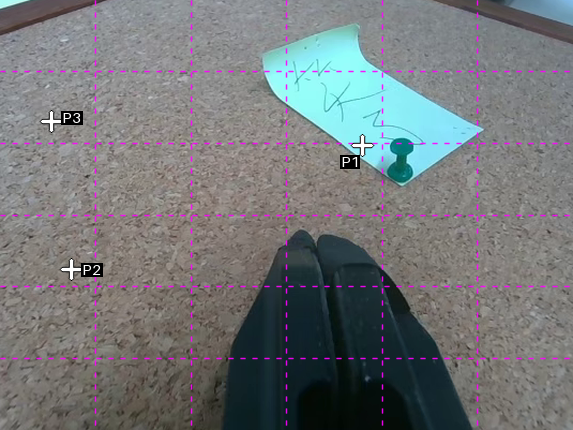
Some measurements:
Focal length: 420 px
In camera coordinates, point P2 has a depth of 4 inches.
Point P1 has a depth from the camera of 6 inches.
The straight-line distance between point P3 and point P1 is 4 inches.
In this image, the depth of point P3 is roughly 5 inches.
